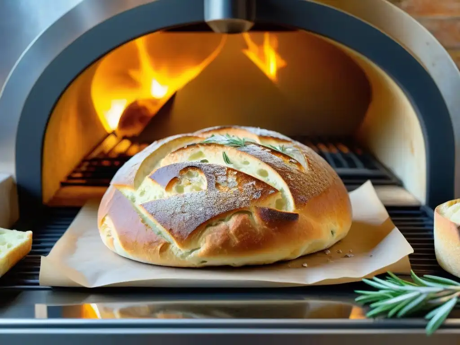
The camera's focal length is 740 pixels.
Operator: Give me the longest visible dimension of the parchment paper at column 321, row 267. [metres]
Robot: 0.367 metres
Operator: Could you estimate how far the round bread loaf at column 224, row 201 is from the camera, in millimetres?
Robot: 717 millimetres
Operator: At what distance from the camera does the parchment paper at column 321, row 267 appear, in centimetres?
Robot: 72.6 centimetres
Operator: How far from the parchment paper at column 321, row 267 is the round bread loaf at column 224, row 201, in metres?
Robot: 0.115 metres
